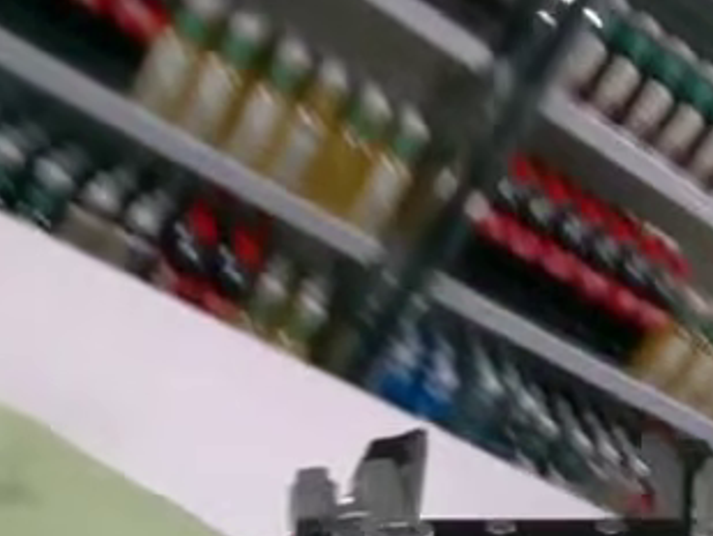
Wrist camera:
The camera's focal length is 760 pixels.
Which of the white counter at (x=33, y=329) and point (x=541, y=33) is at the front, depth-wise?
white counter at (x=33, y=329)
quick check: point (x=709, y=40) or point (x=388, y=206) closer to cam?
point (x=388, y=206)
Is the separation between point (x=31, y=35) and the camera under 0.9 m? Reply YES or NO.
NO
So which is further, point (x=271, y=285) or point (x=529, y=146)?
point (x=529, y=146)
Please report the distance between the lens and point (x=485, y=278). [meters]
1.31
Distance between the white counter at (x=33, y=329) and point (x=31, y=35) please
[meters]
0.90
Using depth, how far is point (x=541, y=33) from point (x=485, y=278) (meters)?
0.43
